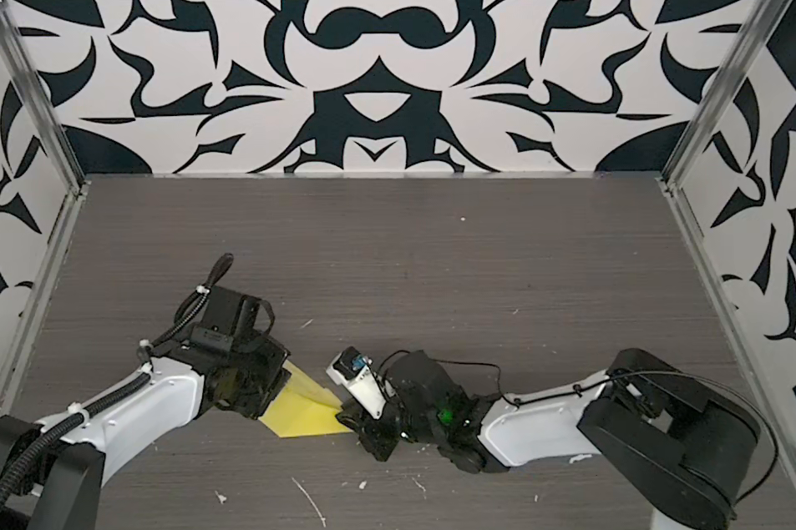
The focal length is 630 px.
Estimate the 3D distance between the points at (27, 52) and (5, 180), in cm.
21.9
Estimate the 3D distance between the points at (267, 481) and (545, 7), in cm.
84.3
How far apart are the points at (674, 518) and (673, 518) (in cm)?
0.1
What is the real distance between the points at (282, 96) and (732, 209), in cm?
82.0
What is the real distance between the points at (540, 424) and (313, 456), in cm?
39.4
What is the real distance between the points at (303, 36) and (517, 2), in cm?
35.1
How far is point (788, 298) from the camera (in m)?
0.976
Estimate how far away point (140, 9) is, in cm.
101.3
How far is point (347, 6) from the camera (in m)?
1.024
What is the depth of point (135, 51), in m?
1.075
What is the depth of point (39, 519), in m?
0.439
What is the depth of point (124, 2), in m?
1.007
